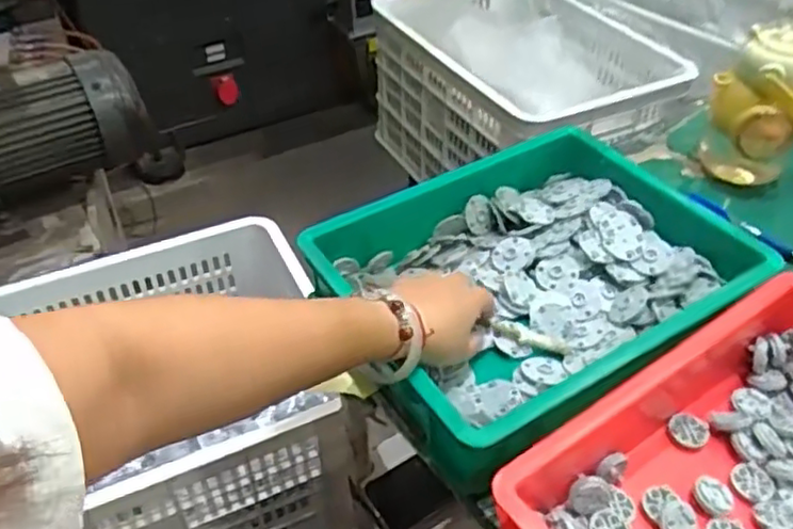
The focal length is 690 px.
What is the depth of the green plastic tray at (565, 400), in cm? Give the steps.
Edges: (427, 464), (742, 229)
Real span ≈ 36.5 cm
Span in the image = √((742 − 427)² + (464 − 229)²) = 393 px
Depth = focal length × real span ÷ span in the image = 690 × 36.5 ÷ 393 = 64.1 cm
